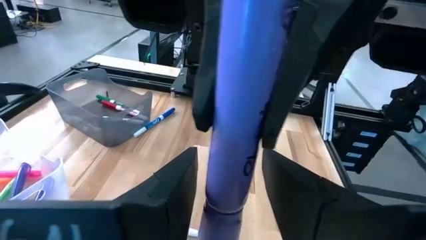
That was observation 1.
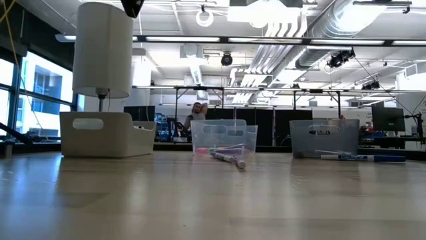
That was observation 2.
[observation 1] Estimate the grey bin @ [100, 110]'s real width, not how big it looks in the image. Around 21.7 cm.
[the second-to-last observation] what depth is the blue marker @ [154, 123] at Around 51.0 cm.
